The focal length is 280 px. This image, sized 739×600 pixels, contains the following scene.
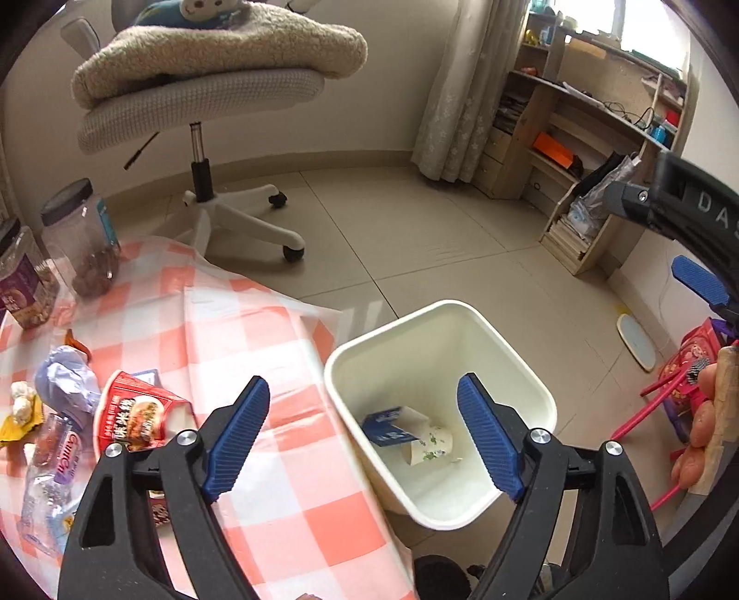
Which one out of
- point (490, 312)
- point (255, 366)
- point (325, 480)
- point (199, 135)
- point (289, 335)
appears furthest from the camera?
point (490, 312)

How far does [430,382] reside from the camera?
17.89 inches

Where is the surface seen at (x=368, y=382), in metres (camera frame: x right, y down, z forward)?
(0.006, 0.105, 0.382)

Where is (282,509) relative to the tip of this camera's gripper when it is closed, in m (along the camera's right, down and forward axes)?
(-0.067, 0.134, 0.055)

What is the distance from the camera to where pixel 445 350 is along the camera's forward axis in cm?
40.6

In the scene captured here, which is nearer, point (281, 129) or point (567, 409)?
point (567, 409)

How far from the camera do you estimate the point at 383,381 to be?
1.334 feet

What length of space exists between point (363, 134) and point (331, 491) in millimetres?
1363

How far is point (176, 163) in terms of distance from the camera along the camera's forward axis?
882mm

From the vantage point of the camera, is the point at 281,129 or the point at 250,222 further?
the point at 281,129

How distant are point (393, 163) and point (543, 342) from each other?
1.11 m

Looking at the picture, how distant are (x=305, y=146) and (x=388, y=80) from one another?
1.642 feet

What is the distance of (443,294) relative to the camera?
2.541 feet

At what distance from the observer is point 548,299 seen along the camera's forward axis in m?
0.84

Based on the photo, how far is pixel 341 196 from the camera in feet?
3.44

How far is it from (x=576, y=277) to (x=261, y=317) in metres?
1.24

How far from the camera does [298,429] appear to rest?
9.36 inches

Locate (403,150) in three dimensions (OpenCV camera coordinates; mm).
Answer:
(207, -805, 1307)

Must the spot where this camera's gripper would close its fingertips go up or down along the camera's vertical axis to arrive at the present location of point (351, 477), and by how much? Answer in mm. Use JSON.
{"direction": "down", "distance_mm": 114}

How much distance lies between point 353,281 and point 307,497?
598mm

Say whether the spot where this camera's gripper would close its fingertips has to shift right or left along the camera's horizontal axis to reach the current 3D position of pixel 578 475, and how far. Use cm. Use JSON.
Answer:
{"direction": "right", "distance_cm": 6.2}

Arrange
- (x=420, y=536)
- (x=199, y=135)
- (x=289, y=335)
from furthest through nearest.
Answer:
1. (x=199, y=135)
2. (x=420, y=536)
3. (x=289, y=335)

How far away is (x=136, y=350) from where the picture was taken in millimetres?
251

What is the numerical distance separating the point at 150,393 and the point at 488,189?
5.069ft

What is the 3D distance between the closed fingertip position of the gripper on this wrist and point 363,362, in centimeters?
20.3

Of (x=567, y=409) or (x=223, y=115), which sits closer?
(x=223, y=115)

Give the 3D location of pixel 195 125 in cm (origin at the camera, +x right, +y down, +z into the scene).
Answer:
(-39.9, -42.7, 48.6)
